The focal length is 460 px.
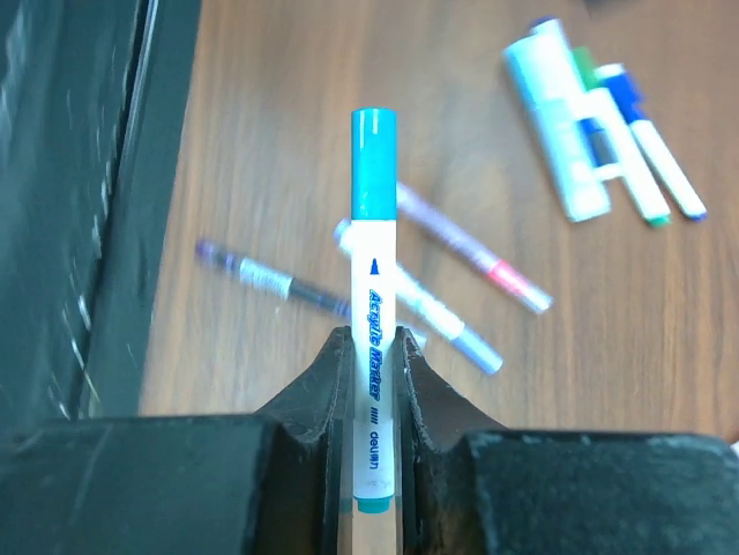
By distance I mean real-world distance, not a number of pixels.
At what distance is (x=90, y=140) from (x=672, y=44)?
37.4 cm

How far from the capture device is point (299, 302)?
10.44 inches

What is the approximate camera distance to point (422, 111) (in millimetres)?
282

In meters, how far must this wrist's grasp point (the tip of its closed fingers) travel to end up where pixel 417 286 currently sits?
0.116

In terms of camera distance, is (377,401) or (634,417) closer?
(377,401)

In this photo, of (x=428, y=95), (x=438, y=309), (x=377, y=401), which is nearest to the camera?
(x=377, y=401)

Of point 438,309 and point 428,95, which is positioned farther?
point 428,95

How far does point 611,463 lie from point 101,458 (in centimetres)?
3.7

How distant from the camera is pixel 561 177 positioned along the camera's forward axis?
271 millimetres

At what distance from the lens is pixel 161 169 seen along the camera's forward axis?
0.273 meters

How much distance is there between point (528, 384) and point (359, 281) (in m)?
0.177

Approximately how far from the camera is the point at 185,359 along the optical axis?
10.17 inches

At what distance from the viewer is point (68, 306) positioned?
0.256 metres

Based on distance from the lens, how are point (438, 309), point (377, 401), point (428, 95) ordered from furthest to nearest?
1. point (428, 95)
2. point (438, 309)
3. point (377, 401)

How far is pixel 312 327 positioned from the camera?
264 millimetres

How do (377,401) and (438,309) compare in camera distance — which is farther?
(438,309)

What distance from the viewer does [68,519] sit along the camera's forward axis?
30mm

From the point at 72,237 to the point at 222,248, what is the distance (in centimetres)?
8.6

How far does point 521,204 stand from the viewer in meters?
0.279

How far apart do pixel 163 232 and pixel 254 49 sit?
0.127 meters

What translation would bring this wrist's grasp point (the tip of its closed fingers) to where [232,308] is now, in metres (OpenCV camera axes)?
(-0.083, -0.004, 0.113)

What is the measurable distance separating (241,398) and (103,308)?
0.097 metres

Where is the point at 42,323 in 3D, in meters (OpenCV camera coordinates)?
(-0.190, 0.022, 0.253)

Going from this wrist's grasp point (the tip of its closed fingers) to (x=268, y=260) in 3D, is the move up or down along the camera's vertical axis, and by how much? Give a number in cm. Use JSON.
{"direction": "up", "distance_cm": 3.2}

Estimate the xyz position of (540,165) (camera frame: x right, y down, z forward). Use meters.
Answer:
(0.101, -0.074, 0.282)

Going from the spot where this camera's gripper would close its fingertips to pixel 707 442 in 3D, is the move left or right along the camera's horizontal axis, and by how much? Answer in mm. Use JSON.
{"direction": "right", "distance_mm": 26}

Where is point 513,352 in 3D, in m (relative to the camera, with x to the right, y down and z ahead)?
(0.080, 0.040, 0.269)
